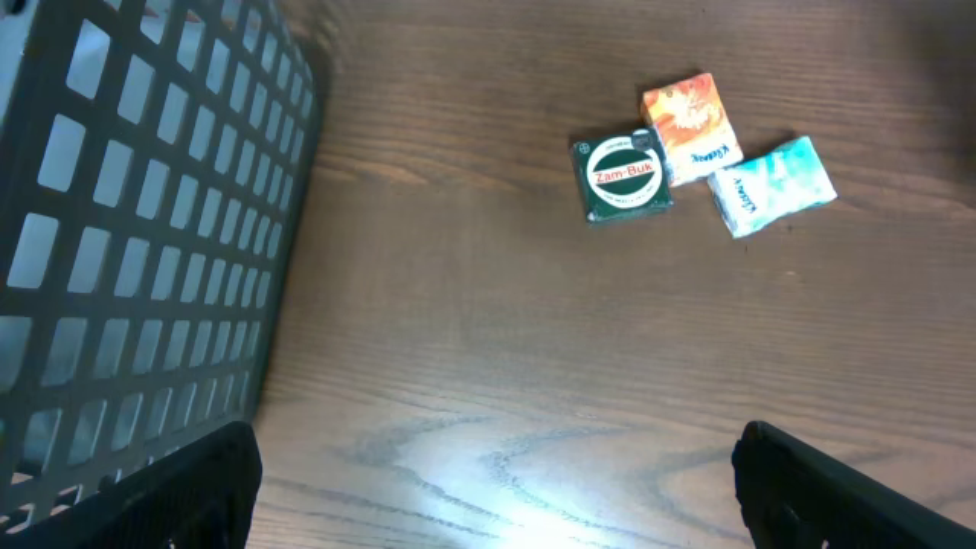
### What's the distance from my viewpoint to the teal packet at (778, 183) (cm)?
35.4 cm

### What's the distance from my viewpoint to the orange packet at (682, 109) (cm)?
37.1 cm

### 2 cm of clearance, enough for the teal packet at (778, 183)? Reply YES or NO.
NO

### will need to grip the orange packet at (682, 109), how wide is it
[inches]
2.0 in

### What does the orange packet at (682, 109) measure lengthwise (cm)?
7.4 cm

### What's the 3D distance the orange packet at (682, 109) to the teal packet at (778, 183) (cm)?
8.8 cm

